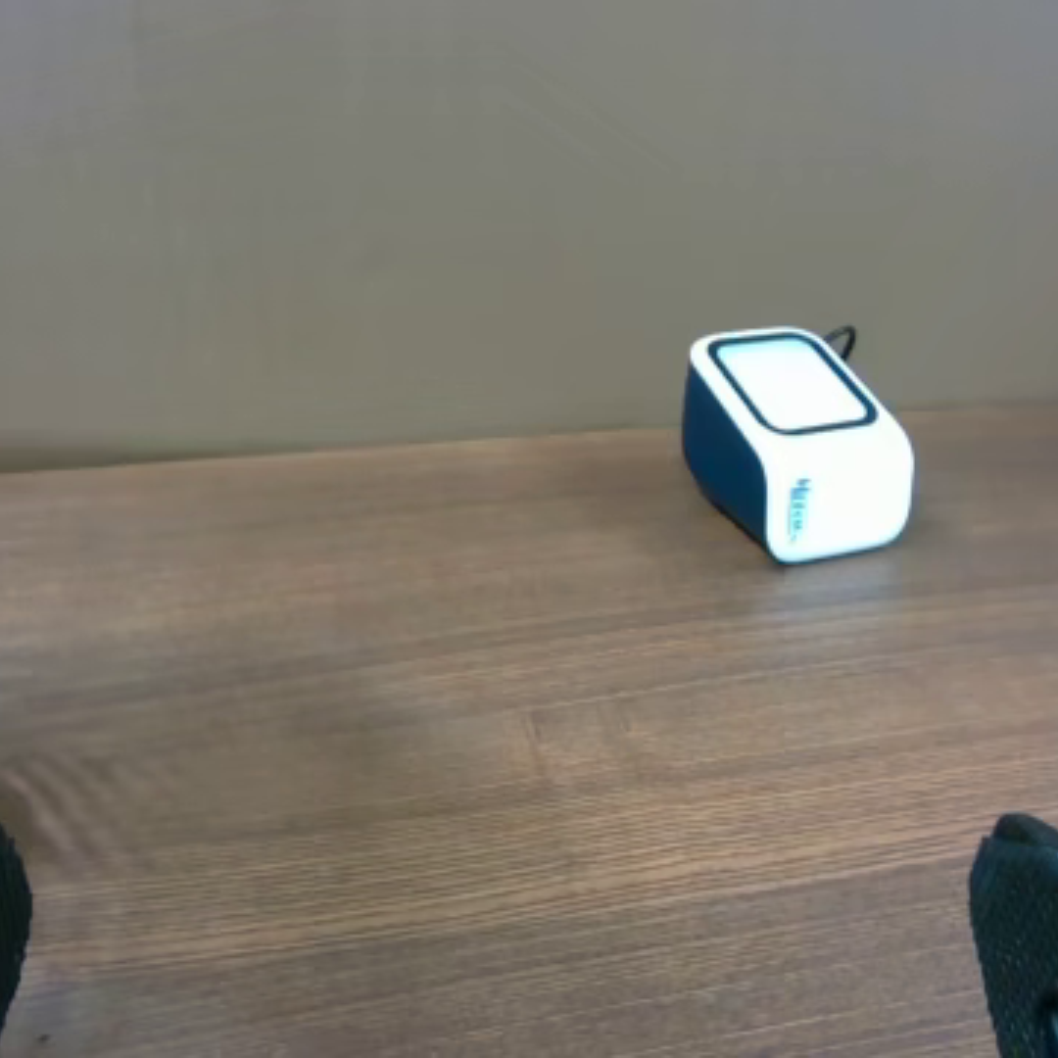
- width (the white barcode scanner): 12.2 centimetres
